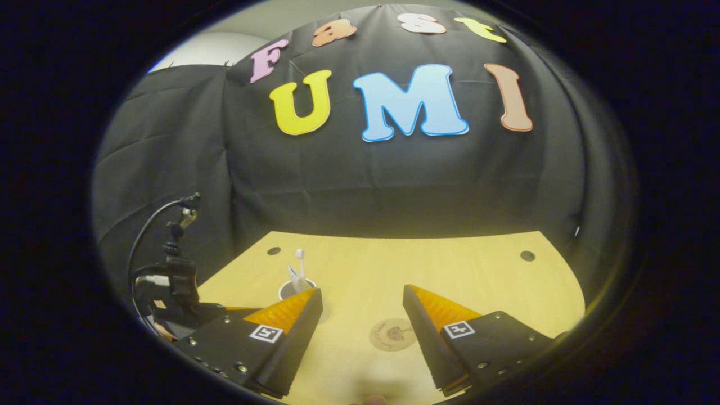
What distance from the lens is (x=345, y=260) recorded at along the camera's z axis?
52.8 cm

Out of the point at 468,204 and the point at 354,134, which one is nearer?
the point at 468,204

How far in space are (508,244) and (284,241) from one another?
83.3 cm

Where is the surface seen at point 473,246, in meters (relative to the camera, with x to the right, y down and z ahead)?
(0.361, 0.139, 0.485)

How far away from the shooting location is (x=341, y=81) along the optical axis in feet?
1.77

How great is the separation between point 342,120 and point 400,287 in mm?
643

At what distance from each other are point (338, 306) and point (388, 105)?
68.2 centimetres

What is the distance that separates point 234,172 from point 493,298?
4.051 feet

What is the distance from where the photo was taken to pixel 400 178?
0.60m

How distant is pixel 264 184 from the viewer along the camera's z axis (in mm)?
793

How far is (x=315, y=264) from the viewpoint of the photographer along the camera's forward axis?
0.52m

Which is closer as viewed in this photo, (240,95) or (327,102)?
(327,102)

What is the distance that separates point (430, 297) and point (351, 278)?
0.36m

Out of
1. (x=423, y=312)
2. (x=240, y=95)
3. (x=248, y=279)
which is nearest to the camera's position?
(x=423, y=312)

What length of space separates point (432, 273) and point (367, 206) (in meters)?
0.37

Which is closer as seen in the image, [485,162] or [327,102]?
[485,162]

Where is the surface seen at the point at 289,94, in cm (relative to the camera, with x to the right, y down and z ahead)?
(-31.4, -57.0, 61.1)

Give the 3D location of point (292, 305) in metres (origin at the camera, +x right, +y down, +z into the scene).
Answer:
(-0.050, 0.081, 0.108)

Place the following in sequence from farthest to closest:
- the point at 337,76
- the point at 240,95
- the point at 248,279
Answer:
the point at 240,95
the point at 337,76
the point at 248,279

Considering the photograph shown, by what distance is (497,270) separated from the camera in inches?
13.81

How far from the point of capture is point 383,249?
55.9 cm

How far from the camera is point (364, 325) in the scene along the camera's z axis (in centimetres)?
28.8

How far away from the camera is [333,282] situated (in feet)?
1.41
